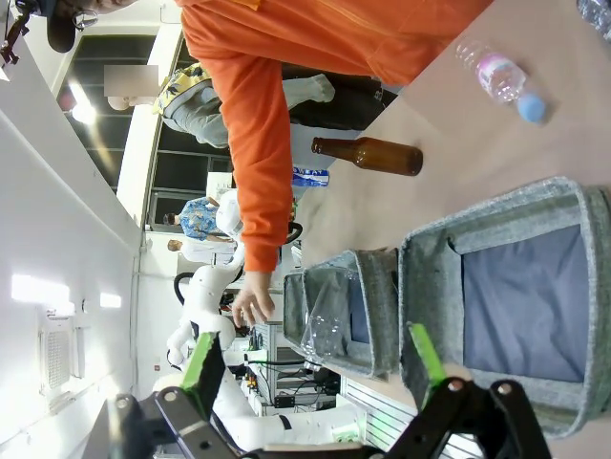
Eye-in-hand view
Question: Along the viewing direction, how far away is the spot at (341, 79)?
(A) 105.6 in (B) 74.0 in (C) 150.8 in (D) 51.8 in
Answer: D

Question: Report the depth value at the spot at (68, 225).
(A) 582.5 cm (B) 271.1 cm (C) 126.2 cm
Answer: B

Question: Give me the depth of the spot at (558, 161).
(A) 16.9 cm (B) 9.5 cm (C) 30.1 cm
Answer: C

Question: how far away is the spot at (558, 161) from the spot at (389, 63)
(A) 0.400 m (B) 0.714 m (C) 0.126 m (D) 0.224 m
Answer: A

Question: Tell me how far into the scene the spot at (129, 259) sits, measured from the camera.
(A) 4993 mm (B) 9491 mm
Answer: A

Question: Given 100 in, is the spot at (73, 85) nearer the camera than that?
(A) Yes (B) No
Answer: B

